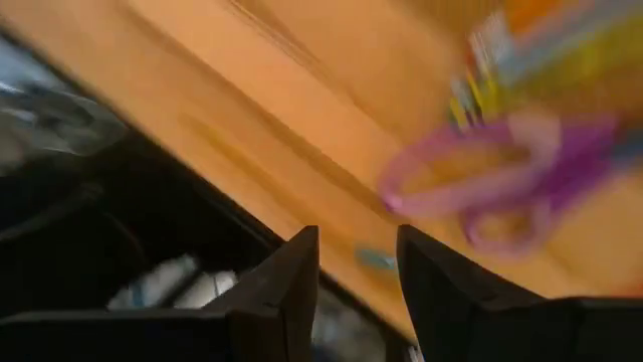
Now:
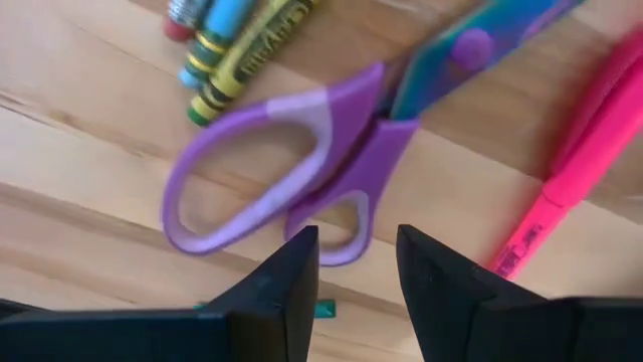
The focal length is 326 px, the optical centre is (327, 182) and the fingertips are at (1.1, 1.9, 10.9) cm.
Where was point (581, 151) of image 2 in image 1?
out of view
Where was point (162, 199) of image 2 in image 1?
[384, 167]
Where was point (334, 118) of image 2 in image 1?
[564, 141]
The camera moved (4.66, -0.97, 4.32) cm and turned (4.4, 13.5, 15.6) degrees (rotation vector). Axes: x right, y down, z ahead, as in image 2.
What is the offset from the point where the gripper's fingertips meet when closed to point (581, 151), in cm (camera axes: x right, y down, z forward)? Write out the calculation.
Match in image 1: out of view, so can't triangulate
Estimated depth ≈ 10.3 cm
Right of the camera = (x − centre x) × depth / focal length = (581 − 327) × 10.3 / 326 = 8.0 cm
Down from the camera = (y − centre y) × depth / focal length = (151 − 182) × 10.3 / 326 = -1.0 cm
From the fingertips = (right, down, depth) − fingertips = (8.0, -1.0, 10.3) − (1.1, 1.9, 10.9) = (6.9, -2.9, -0.6) cm
Would closing now pinch that exact spot? no
